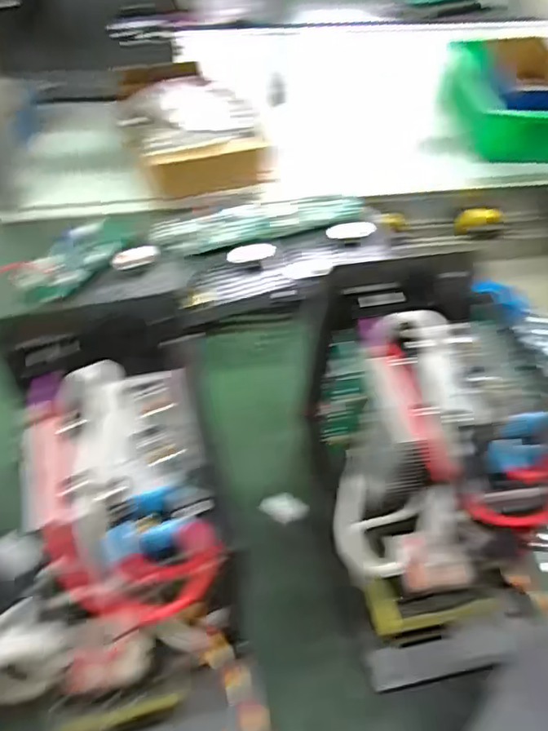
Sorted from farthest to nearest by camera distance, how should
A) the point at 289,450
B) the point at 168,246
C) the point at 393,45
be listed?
the point at 393,45 → the point at 168,246 → the point at 289,450

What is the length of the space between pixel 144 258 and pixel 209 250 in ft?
0.213

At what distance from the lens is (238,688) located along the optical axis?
0.960ft

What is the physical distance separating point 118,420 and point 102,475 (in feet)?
0.095

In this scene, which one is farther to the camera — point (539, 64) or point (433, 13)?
point (433, 13)

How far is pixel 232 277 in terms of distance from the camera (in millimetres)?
560

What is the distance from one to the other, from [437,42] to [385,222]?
733 mm

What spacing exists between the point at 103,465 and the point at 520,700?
23.9cm

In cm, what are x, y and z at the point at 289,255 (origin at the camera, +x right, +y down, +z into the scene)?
(1.6, -11.3, 59.0)

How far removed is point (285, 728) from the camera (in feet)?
1.084

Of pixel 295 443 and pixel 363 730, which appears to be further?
pixel 295 443

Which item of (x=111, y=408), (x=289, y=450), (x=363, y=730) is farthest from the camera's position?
(x=289, y=450)

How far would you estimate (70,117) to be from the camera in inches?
31.31

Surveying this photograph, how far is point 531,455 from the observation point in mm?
282

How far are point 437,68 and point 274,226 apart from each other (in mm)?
700

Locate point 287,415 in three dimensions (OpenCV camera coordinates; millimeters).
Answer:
(11, 40, 455)

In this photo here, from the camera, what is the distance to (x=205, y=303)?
0.536 metres

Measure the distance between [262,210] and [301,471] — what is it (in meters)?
0.309

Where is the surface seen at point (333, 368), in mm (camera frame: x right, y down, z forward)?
(38, 2, 363)

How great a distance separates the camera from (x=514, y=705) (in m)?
0.286

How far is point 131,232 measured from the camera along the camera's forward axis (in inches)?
23.35

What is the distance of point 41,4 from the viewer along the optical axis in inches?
31.23

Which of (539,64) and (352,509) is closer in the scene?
(352,509)
